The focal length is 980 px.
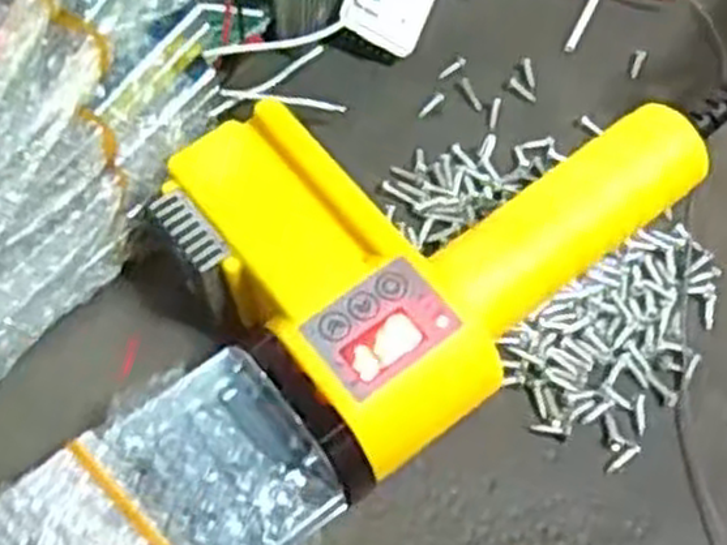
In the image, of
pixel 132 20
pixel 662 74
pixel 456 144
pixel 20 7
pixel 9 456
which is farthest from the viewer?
pixel 662 74

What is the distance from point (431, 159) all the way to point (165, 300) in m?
0.12

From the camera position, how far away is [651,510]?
1.030 ft

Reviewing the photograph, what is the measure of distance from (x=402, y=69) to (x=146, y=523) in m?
0.22

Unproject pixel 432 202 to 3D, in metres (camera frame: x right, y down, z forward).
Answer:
(0.026, -0.026, 0.372)

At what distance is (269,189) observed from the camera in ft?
1.04

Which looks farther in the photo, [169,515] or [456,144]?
[456,144]

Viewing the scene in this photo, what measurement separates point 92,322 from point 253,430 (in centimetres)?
8.4

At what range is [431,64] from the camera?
0.41 meters

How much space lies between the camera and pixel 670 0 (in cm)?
45.5

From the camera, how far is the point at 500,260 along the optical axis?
296 millimetres

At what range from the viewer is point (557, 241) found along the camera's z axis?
0.992ft

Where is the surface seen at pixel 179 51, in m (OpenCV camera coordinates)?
(-0.055, -0.067, 0.293)

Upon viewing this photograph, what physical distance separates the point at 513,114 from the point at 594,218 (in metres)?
0.11

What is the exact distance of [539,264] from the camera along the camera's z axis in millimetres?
299

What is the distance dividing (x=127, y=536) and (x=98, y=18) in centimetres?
14.1

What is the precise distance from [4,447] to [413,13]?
0.23m

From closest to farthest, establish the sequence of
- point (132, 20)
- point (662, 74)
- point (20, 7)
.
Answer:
point (20, 7) → point (132, 20) → point (662, 74)

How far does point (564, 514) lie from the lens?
1.016 ft

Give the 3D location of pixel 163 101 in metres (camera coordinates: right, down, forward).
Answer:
(-0.063, -0.054, 0.306)

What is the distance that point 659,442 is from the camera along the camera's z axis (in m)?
0.33

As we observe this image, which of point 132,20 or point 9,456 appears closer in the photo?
point 132,20

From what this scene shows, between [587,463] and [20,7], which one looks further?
[587,463]
